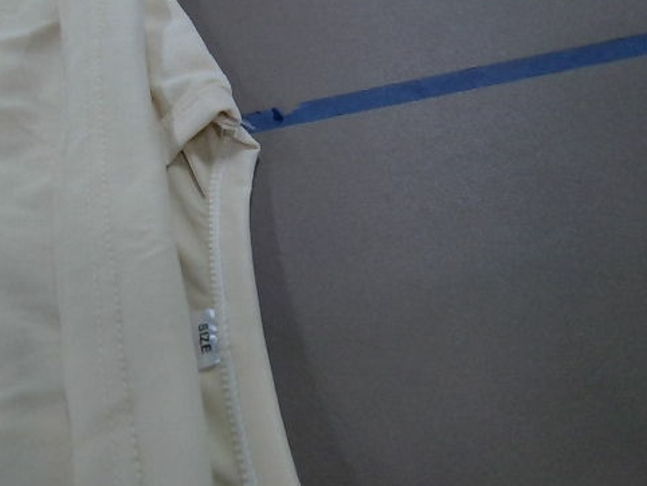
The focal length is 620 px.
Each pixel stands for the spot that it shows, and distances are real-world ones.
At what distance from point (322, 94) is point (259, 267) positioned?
0.08 m

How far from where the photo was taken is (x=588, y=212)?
8.72 inches

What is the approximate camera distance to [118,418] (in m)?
0.17

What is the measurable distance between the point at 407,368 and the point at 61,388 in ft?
0.38

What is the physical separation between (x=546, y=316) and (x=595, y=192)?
5.1 cm

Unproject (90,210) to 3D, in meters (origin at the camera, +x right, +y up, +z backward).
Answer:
(-0.078, 0.011, -0.204)

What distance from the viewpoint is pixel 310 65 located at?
260 millimetres

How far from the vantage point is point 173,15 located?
10.18 inches

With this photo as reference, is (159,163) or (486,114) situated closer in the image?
(159,163)

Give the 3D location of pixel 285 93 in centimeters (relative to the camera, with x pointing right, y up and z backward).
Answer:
(-1.6, 6.1, -25.4)

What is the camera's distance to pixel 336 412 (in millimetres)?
196

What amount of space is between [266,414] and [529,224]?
0.11 metres

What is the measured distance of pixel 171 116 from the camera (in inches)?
9.03

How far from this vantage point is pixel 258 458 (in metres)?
0.18

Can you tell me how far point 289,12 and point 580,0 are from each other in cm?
12.1

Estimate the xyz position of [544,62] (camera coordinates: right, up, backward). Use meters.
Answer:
(0.087, 0.071, -0.252)

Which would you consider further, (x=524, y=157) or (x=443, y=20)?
(x=443, y=20)

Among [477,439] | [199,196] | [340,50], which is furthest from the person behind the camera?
[340,50]

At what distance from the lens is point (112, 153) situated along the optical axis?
211 mm

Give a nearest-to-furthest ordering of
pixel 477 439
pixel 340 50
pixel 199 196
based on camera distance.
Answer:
pixel 477 439, pixel 199 196, pixel 340 50

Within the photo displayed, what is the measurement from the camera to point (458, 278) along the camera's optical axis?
21.3cm

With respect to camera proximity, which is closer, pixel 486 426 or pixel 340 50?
pixel 486 426

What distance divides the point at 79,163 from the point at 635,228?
0.631ft
